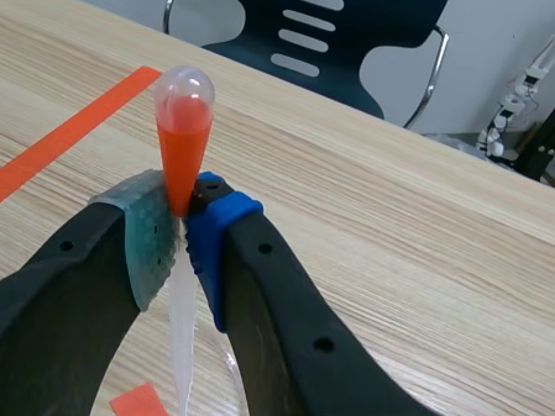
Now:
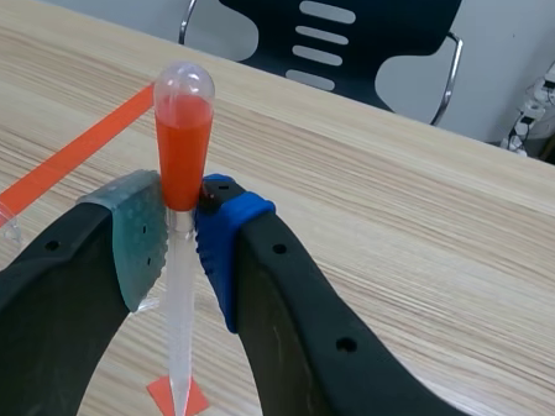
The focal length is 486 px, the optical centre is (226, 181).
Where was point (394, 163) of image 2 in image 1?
[370, 170]
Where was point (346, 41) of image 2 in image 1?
[333, 27]
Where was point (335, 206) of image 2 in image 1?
[308, 215]
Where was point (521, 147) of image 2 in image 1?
[498, 140]
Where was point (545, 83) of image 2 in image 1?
[526, 78]
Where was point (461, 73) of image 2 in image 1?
[445, 66]
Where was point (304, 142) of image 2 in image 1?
[282, 145]
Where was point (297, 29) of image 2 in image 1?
[284, 12]
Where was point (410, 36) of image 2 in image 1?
[397, 27]
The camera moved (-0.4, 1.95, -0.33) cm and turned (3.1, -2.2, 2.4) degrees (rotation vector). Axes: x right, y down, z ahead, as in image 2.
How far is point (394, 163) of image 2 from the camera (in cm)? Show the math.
In image 1: (370, 170)
Lens distortion: small
Corrected for the turn = (370, 170) rotated by (-3.1, 2.2, -2.4) degrees = (390, 190)
Shift in y = 190 − 163 = 27 px
Pixels from centre = 190 − 181 = 9 px
Depth = (focal length × move down − pixels from centre × move ahead) / shift = (486 × 1.95 − 9 × (-0.33)) / 27 = (947.7 − (-2.97)) / 27 = 950.67 / 27 = 35.2 cm
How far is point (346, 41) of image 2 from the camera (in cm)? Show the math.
In image 1: (333, 27)
Lens distortion: small
Corrected for the turn = (333, 27) rotated by (-3.1, 2.2, -2.4) degrees = (345, 50)
Shift in y = 50 − 41 = 9 px, too small to triangulate
Depth ≈ 95.2 cm
